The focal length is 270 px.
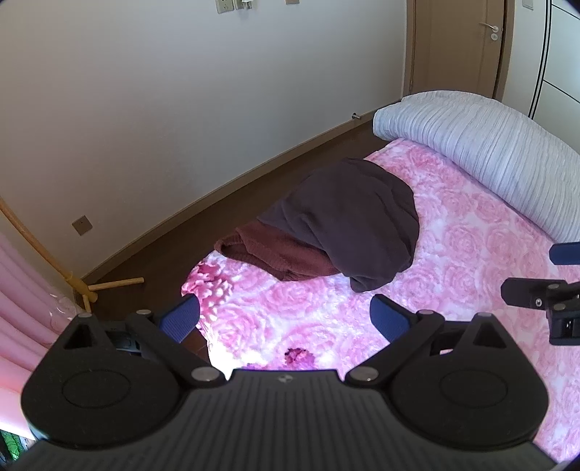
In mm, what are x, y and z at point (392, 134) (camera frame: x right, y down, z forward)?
(359, -360, 860)

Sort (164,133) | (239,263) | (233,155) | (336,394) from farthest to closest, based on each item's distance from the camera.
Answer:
(233,155) > (164,133) > (239,263) > (336,394)

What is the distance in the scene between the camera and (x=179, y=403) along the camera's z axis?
50 millimetres

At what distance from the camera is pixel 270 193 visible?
64.60 inches

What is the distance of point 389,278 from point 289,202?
0.28 m

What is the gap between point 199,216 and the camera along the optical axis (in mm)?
1556

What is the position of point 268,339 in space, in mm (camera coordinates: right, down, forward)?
(-40, 190, 477)

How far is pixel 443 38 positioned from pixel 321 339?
85.75 inches

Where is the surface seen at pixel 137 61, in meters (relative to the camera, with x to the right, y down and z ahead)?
(-0.613, -0.705, 0.786)

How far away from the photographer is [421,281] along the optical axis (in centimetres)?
54.4

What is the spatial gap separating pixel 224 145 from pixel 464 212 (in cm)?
117.5

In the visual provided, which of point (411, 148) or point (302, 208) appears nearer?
point (302, 208)

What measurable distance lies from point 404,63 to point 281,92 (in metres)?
1.20

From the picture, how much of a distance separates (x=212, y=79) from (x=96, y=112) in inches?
21.43

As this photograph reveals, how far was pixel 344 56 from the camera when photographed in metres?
1.40

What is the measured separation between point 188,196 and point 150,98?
60.7 centimetres

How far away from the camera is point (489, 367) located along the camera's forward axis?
0.05m

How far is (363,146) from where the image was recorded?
1.86m

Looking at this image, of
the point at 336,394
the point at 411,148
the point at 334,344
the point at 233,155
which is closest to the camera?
the point at 336,394

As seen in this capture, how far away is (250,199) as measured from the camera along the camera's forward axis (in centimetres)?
161.8

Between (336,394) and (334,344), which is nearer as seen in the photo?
(336,394)

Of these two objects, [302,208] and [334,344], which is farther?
[302,208]

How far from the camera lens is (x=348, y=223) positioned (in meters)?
0.57
